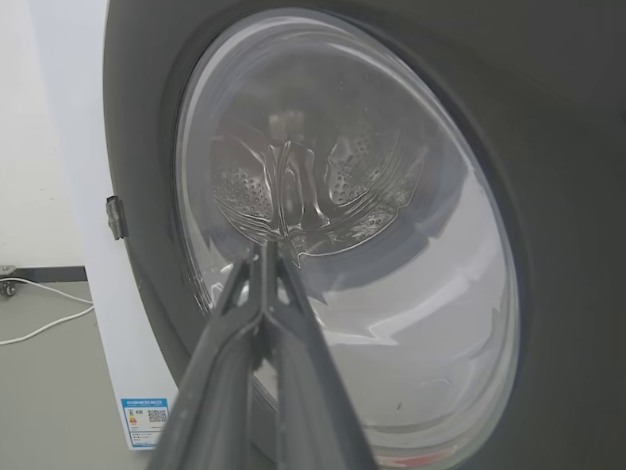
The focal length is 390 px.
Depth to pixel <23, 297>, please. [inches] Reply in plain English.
Pixel <23, 297> is at a depth of 40.7 in.

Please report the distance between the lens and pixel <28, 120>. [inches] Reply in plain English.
In this image, the depth of pixel <28, 120> is roughly 35.9 in.

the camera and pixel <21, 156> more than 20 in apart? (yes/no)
Yes.

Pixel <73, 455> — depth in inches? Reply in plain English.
Pixel <73, 455> appears at a camera distance of 24.7 in.

